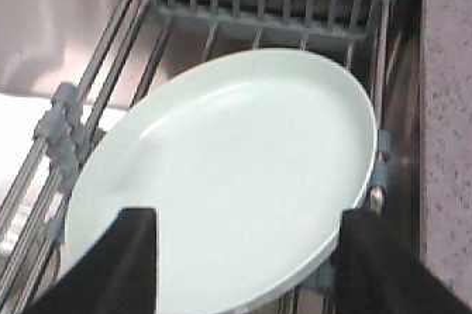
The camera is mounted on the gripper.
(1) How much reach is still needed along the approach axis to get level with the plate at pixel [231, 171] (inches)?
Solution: 9.1 in
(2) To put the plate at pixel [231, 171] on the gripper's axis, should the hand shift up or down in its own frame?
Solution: down
